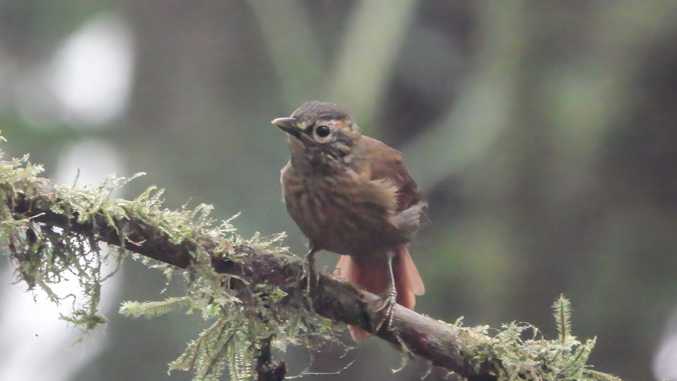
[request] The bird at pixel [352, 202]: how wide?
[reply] 2.3 inches
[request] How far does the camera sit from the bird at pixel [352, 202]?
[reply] 14.8 inches
